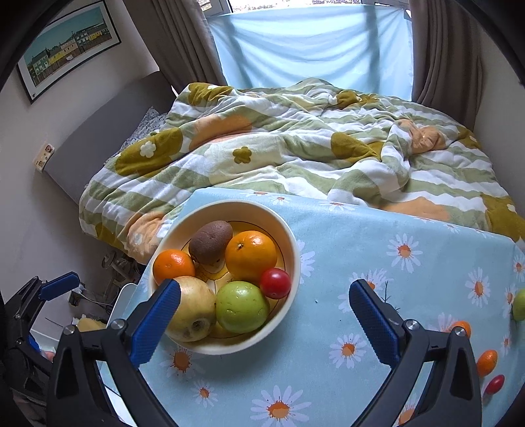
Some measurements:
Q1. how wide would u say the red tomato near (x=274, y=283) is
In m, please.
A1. around 0.031 m

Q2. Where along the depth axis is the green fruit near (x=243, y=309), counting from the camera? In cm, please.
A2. around 17.1 cm

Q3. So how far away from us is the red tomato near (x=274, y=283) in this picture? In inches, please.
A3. around 7.3 in

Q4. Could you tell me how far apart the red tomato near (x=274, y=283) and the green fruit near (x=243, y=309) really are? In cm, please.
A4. around 3.8 cm

